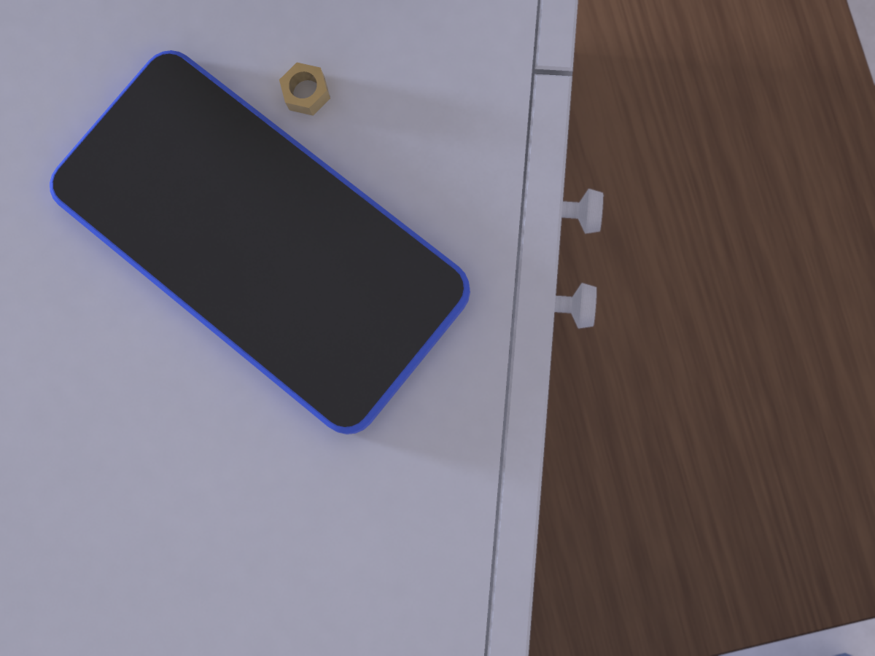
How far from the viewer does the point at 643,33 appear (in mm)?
1049

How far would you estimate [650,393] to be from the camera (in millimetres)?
994

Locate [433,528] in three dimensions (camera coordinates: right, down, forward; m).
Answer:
(-0.001, 0.070, 0.406)

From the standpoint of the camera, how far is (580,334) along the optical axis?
1.007 meters

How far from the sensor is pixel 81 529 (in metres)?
0.415

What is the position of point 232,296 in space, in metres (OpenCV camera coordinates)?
(-0.073, -0.011, 0.417)

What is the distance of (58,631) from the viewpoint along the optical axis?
0.409 metres

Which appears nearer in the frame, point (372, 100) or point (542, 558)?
point (372, 100)

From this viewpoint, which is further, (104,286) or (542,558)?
(542,558)

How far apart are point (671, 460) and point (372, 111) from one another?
62.4cm

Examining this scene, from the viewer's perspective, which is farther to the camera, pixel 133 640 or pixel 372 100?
pixel 372 100

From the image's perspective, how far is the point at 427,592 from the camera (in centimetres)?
40.2

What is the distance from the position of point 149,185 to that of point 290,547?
0.462 feet

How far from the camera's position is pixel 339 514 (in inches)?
16.10

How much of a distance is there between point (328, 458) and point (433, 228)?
3.59 inches

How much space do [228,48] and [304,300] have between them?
0.105m

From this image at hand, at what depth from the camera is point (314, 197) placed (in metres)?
0.421
